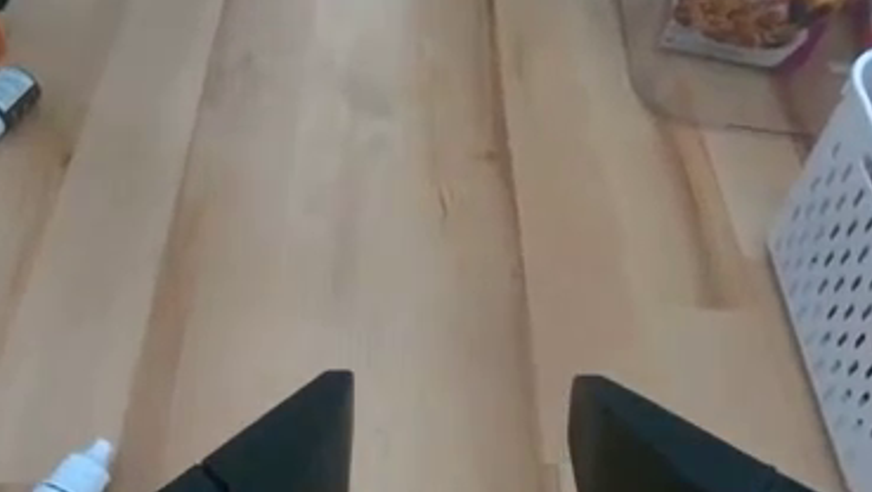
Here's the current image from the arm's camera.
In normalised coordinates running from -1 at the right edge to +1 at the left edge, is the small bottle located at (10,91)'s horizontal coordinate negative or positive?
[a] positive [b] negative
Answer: a
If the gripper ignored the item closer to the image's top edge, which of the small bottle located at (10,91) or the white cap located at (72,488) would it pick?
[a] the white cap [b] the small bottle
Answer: a
